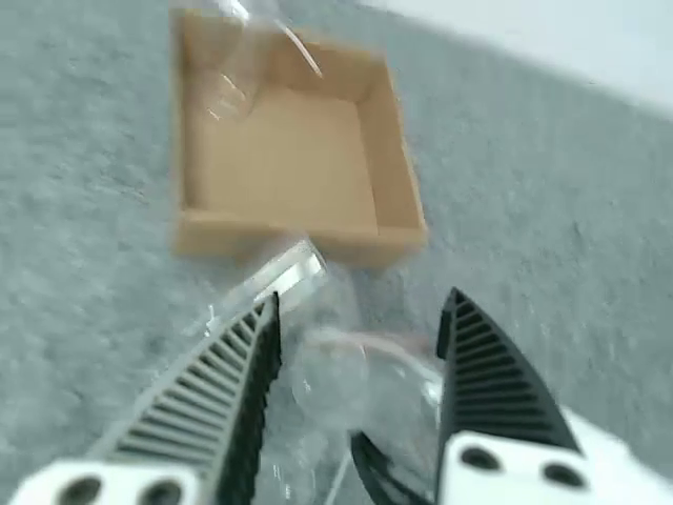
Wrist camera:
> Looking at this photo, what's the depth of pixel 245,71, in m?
0.388 m
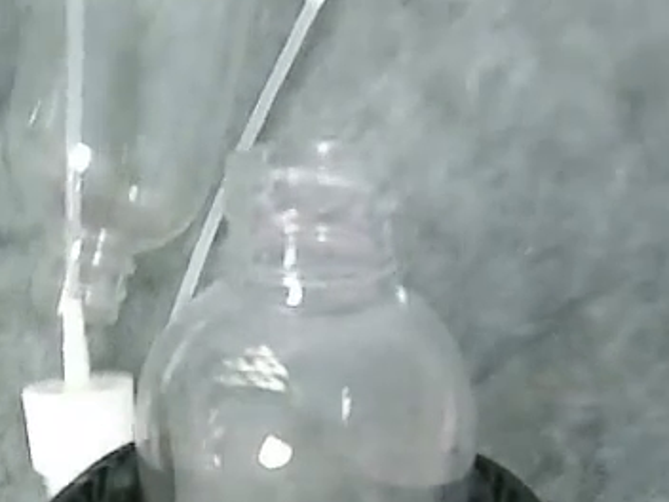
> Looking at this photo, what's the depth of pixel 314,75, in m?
0.213 m
